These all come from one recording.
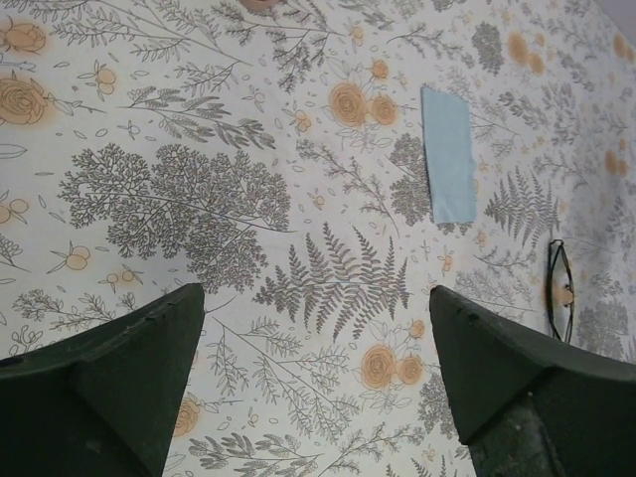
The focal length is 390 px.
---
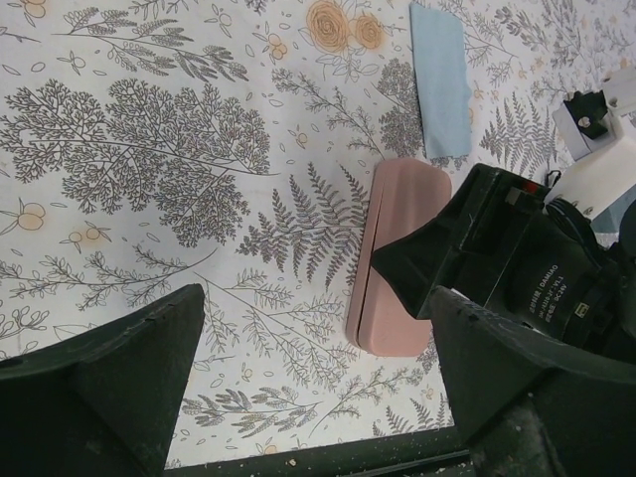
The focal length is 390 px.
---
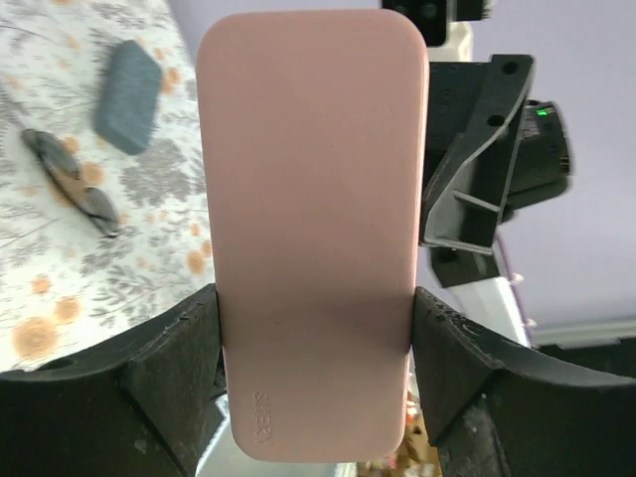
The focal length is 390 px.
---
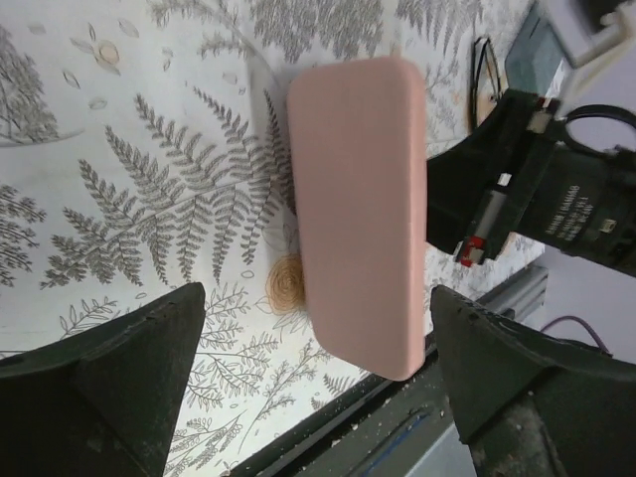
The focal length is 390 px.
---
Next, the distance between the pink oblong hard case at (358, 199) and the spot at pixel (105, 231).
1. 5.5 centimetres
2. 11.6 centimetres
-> 2
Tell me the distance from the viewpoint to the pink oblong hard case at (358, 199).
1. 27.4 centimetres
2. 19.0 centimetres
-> 2
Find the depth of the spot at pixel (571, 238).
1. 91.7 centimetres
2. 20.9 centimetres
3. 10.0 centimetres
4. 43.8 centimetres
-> 2
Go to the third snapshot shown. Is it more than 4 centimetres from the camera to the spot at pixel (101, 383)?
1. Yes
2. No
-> 1
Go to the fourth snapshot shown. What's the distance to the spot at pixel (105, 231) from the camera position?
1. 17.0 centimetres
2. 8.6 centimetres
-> 1
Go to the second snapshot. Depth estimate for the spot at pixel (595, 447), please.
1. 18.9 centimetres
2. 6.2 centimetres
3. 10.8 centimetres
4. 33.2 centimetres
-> 2
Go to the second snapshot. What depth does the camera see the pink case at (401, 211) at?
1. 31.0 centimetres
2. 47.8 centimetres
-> 1
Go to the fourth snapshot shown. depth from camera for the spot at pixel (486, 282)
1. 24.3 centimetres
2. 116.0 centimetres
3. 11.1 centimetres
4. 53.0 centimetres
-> 4
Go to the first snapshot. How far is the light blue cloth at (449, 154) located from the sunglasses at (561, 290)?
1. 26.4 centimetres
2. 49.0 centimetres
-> 1
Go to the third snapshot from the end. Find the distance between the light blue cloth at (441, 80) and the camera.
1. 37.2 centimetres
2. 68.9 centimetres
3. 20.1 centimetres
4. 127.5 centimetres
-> 1
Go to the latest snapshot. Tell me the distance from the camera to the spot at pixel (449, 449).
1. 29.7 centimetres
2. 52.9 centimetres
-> 2
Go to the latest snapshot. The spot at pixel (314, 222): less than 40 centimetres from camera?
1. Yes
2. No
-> 1
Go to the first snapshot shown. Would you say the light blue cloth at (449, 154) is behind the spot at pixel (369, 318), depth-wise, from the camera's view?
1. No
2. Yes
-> 2
